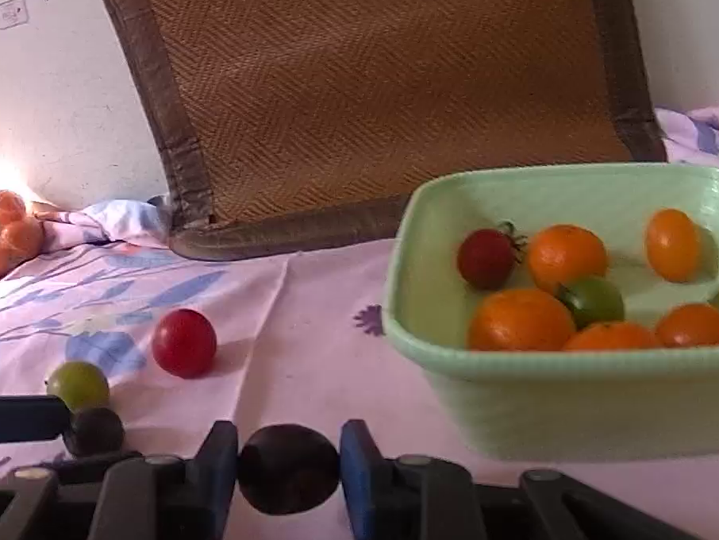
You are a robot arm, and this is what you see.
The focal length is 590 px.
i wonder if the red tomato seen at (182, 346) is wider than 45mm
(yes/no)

No.

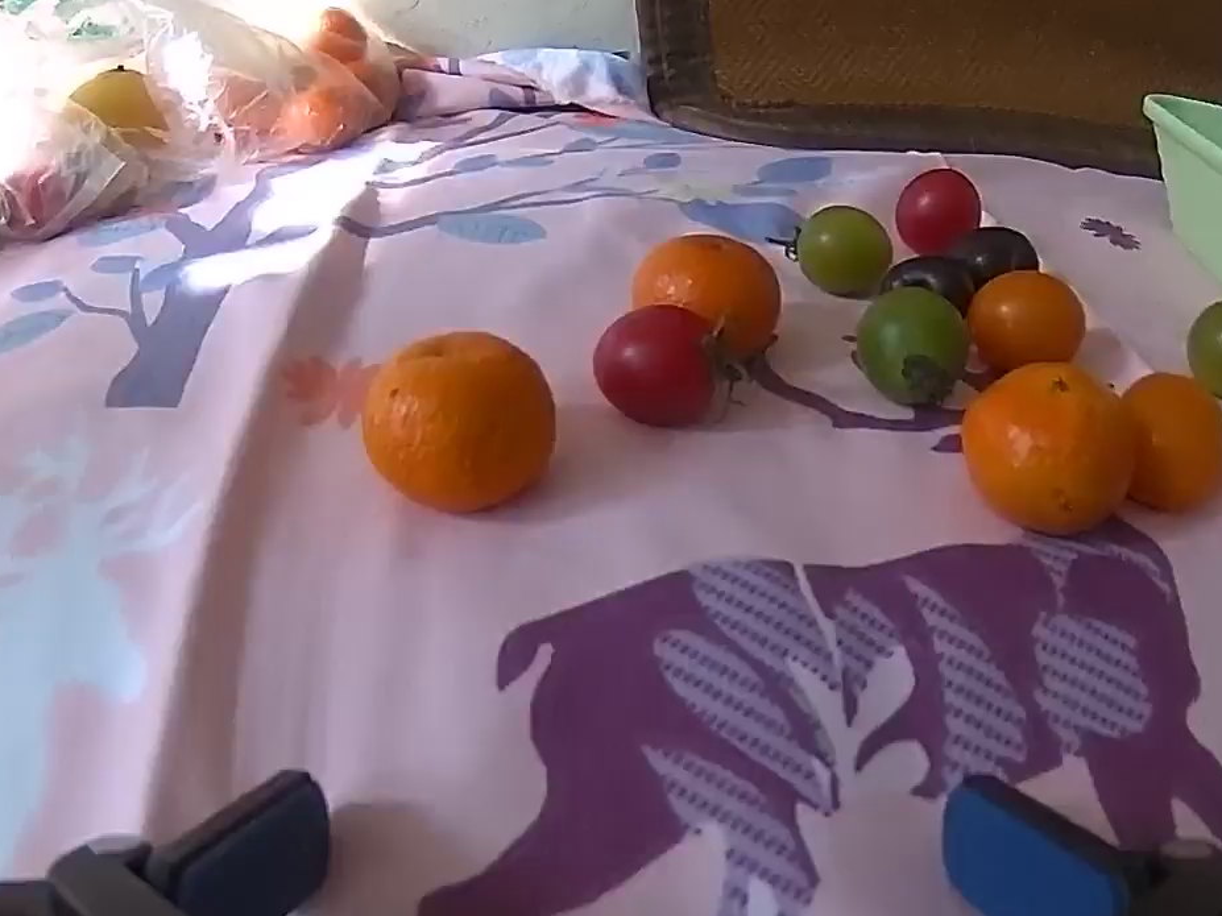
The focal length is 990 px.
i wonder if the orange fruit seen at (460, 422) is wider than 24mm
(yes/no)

Yes.

